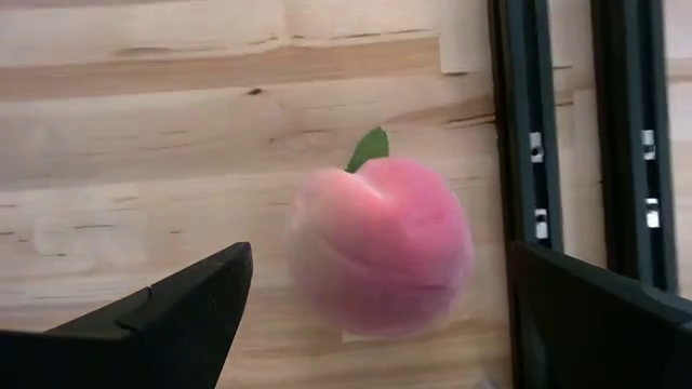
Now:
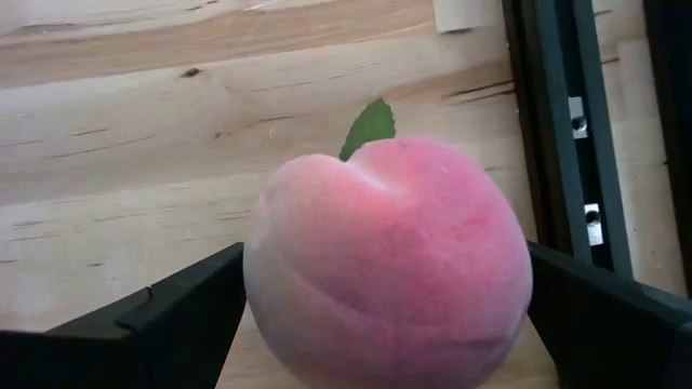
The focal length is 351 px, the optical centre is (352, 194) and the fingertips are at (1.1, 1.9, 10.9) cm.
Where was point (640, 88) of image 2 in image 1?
[587, 125]
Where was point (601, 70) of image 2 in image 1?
[555, 112]
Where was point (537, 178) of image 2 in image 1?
[506, 187]
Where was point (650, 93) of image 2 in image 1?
[593, 129]
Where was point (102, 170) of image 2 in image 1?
[182, 161]
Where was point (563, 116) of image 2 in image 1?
[525, 145]
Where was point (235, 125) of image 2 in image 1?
[285, 134]
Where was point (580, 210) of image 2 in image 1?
[532, 212]
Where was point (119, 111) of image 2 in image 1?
[198, 118]
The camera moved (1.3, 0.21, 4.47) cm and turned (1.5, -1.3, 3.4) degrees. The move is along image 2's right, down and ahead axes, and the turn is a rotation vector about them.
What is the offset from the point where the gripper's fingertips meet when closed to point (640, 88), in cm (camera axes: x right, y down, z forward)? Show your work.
Same point in image 1: (587, 125)
Lens distortion: small
Corrected for the turn = (587, 125) rotated by (-1.5, 1.3, -3.4) degrees = (593, 119)
Parallax in x = 593 - 640 = -47 px
Pixels from centre = 593 - 352 = 241 px
Depth = (focal length * move right - pixels from centre * move ahead) / parallax = (351 * 1.3 - 241 * 4.47) / (-47) = (456.3 - 1077.27) / (-47) = -620.97 / (-47) = 13.2 cm
Right of the camera ≈ 11.0 cm
Down from the camera ≈ -4.1 cm
From the fingertips = (right, down, depth) - fingertips = (11.0, -4.1, 13.2) - (1.1, 1.9, 10.9) = (9.9, -6.0, 2.3) cm
Would the fingertips close on that exact spot? no
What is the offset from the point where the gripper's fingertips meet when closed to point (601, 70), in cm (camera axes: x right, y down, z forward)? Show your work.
Same point in image 1: (555, 112)
Lens distortion: small
Corrected for the turn = (555, 112) rotated by (-1.5, 1.3, -3.4) degrees = (559, 108)
Parallax in x = 559 - 601 = -42 px
Pixels from centre = 559 - 352 = 207 px
Depth = (focal length * move right - pixels from centre * move ahead) / parallax = (351 * 1.3 - 207 * 4.47) / (-42) = (456.3 - 925.29) / (-42) = -468.99 / (-42) = 11.2 cm
Right of the camera ≈ 8.1 cm
Down from the camera ≈ -4.0 cm
From the fingertips = (right, down, depth) - fingertips = (8.1, -4.0, 11.2) - (1.1, 1.9, 10.9) = (7.0, -5.9, 0.3) cm
Would the fingertips close on that exact spot? no
